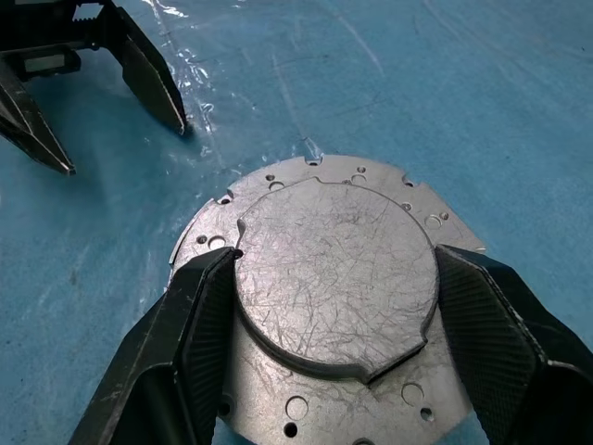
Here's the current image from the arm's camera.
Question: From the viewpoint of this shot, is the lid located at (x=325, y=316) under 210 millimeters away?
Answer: Yes.

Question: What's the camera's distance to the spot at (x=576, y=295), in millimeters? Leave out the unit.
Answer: 136

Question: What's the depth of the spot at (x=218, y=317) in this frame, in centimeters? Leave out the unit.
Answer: 8.3

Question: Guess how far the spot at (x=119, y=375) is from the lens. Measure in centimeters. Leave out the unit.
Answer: 5.9

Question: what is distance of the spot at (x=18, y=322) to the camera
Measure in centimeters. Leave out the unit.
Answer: 14.6

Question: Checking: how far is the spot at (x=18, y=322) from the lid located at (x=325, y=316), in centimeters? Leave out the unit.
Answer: 13.3

